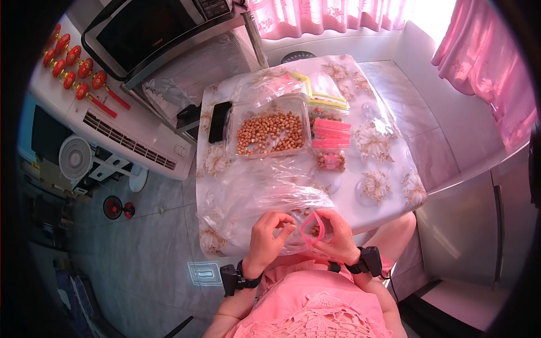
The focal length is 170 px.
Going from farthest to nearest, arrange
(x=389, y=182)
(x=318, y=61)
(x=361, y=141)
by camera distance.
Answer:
(x=318, y=61), (x=361, y=141), (x=389, y=182)

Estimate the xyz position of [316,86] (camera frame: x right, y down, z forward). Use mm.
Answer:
(116, -252, 503)

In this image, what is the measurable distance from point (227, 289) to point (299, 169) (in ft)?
1.03

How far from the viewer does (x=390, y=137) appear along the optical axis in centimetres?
42.9

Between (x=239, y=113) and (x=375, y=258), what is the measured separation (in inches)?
21.53

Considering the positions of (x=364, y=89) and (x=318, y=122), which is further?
(x=364, y=89)

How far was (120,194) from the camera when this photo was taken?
1283mm

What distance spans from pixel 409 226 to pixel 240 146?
1.903 ft

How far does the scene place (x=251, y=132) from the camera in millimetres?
491

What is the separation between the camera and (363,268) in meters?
0.29

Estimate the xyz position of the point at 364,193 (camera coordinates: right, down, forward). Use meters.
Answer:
(0.213, 0.071, 0.395)

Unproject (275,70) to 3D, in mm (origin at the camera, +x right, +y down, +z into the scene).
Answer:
(-18, -358, 577)

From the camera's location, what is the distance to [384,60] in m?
1.23

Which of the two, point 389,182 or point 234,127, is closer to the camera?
point 389,182

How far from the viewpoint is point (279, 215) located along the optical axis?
0.33 meters

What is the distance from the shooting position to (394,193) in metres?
0.38

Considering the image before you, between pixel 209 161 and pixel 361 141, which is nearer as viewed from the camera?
pixel 361 141

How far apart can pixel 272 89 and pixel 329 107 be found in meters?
0.16

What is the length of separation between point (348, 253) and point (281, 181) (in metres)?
0.22

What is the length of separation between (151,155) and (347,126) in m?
1.01

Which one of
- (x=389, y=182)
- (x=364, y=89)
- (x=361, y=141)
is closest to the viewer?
(x=389, y=182)

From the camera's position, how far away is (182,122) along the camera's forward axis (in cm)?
80.4

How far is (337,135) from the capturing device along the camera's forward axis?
41.6 centimetres
